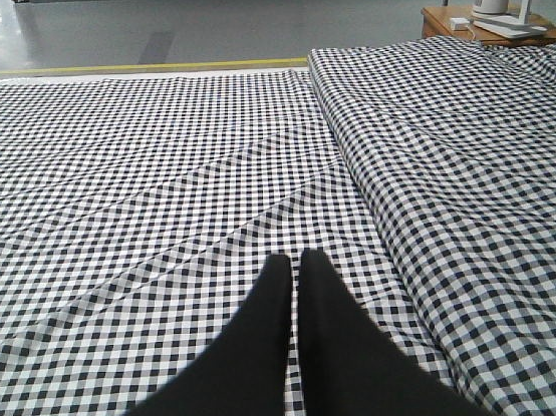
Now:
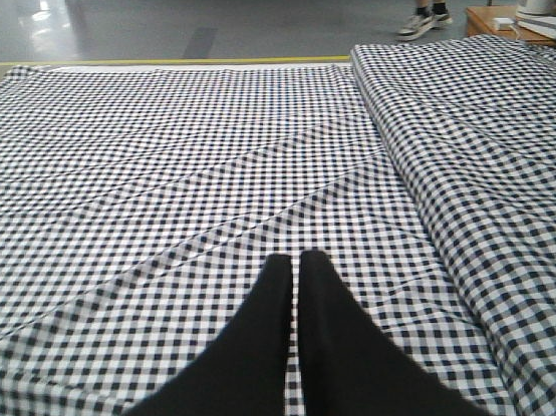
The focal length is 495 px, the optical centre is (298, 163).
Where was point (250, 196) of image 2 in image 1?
[201, 216]
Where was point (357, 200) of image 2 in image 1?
[314, 215]
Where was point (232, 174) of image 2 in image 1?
[182, 192]
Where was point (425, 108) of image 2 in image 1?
[381, 115]
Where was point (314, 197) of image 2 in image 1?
[270, 213]
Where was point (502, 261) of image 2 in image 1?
[461, 279]
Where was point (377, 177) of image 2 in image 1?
[335, 189]
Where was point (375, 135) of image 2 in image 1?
[333, 144]
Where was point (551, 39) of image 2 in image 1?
[506, 38]
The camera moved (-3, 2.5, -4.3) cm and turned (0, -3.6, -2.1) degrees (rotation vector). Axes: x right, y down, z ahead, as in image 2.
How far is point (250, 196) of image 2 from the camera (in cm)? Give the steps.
Same point in image 1: (201, 216)
Lens distortion: small
Without the rotation = (201, 216) rotated by (0, 3.6, 2.1) degrees = (231, 212)
Parallax in x = 231 − 250 = -19 px
Pixels from centre = 231 − 298 = -67 px
Depth = (focal length × move right − pixels from centre × move ahead) ÷ parallax = (495 × (-3) − (-67) × (-4.3)) ÷ (-19) = (-1485 − 288.1) ÷ (-19) = -1773.1 ÷ (-19) = 93.3 cm
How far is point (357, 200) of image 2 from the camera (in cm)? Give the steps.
Same point in image 1: (314, 215)
Lens distortion: small
Without the rotation = (314, 215) rotated by (0, 3.6, 2.1) degrees = (343, 216)
Parallax in y = 216 − 200 = 16 px
Pixels from centre = 216 − 163 = 53 px
Depth = (focal length × move down − pixels from centre × move ahead) ÷ parallax = (495 × 2.5 − 53 × (-4.3)) ÷ 16 = (1237.5 − (-227.9)) ÷ 16 = 1465.4 ÷ 16 = 91.6 cm
